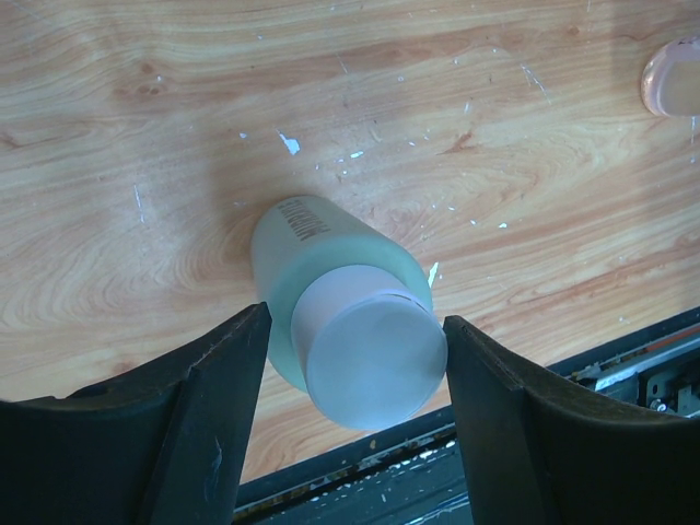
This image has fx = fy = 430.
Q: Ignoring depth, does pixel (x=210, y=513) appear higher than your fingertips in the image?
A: No.
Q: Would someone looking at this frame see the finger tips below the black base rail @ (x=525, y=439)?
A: No.
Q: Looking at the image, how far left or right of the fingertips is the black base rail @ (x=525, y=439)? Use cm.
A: Roughly 3.2 cm right for the black base rail @ (x=525, y=439).
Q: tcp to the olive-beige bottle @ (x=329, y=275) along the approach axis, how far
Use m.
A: Something like 0.011 m.
